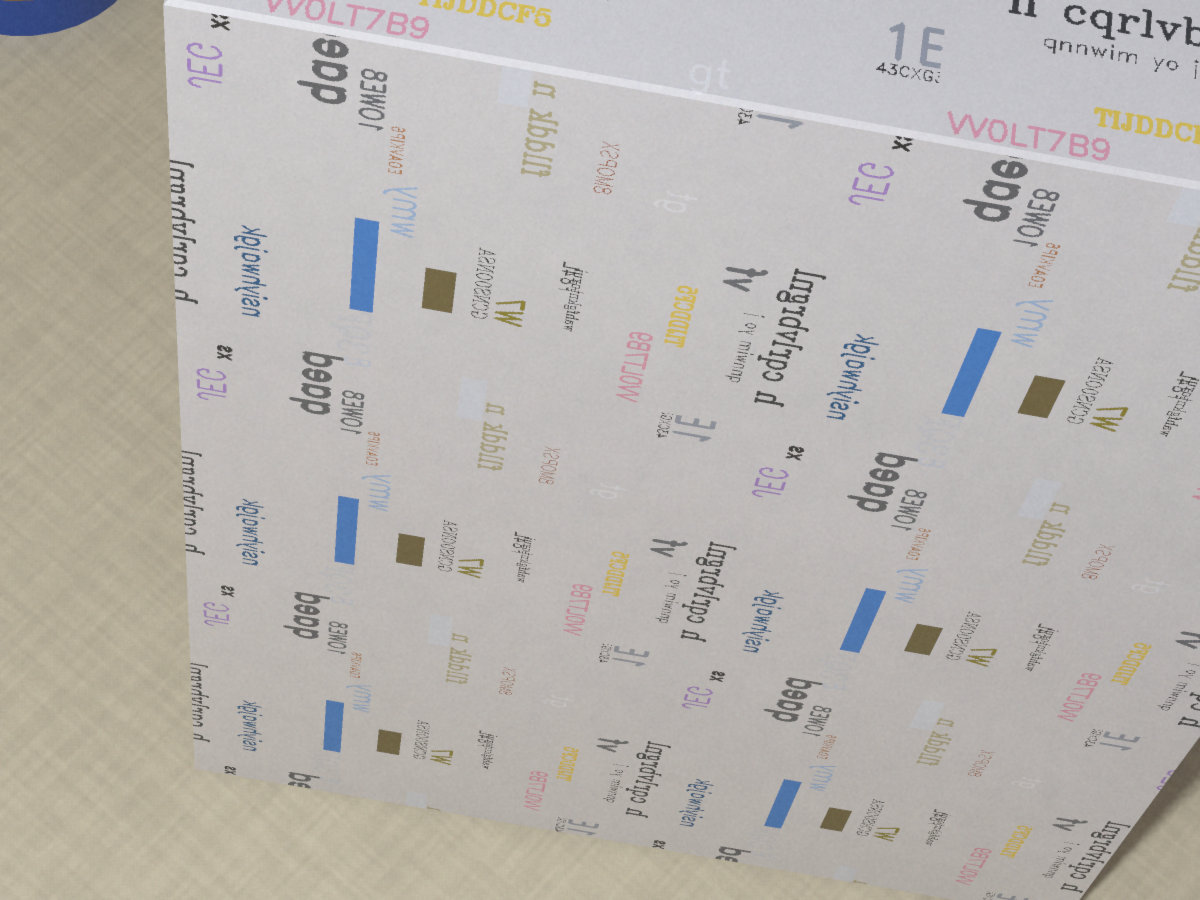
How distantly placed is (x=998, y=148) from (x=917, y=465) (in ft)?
0.308

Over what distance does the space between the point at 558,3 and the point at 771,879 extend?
0.986ft

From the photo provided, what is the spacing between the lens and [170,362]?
725mm

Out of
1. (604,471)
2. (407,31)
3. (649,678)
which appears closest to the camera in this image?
(407,31)

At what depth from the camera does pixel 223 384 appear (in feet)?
1.700

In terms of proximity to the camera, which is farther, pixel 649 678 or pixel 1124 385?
pixel 649 678

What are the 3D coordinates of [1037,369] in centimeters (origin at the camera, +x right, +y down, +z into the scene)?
(6.7, -1.2, 47.5)

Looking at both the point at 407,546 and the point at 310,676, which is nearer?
the point at 407,546

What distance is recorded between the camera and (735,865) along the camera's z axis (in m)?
0.682

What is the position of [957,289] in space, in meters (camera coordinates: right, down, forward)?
(0.053, -0.024, 0.458)

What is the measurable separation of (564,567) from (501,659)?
4.7 centimetres

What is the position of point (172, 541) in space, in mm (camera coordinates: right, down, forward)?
(-97, 21, 704)

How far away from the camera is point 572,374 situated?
1.634ft

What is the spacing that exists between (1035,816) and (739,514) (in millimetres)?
136

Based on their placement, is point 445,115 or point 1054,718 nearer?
point 445,115

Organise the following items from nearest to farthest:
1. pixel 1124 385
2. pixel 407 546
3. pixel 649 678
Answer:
pixel 1124 385 < pixel 407 546 < pixel 649 678

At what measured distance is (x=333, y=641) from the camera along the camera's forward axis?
0.606 m

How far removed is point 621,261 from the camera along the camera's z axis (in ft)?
1.526

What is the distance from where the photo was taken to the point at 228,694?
63.8 centimetres

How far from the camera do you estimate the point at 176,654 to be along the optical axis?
692mm

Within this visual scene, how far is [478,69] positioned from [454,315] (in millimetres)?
69

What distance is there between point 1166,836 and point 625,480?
223mm

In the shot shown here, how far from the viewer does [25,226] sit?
0.737 m
